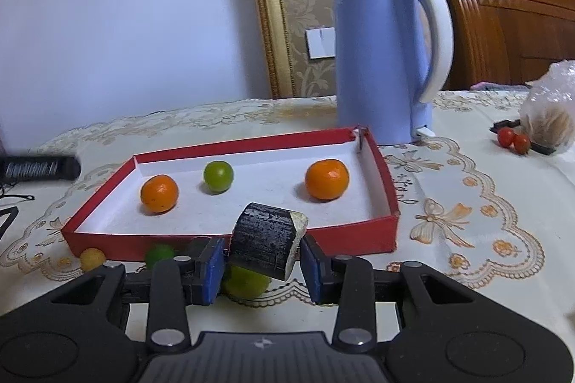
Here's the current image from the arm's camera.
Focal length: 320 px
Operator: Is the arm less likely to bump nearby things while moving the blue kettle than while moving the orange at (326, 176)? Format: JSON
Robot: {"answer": "no"}
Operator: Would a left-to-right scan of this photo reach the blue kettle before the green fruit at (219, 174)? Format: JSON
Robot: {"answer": "no"}
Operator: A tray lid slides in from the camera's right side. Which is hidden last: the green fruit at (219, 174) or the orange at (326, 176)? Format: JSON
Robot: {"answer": "the green fruit"}
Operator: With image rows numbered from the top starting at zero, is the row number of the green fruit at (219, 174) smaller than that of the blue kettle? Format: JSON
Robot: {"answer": "no"}
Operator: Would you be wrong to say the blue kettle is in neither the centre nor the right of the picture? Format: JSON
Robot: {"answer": "yes"}
